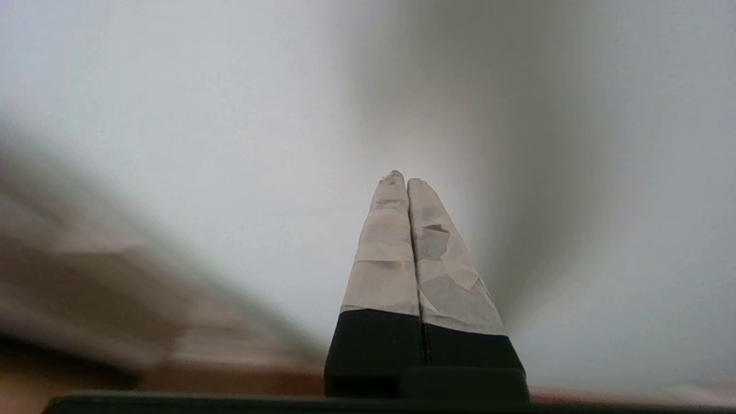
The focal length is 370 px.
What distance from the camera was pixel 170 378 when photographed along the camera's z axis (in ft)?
3.277

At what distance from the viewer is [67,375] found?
847 mm

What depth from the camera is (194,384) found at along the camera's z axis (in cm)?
100.5

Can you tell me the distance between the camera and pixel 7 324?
2.176ft

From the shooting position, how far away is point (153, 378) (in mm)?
995
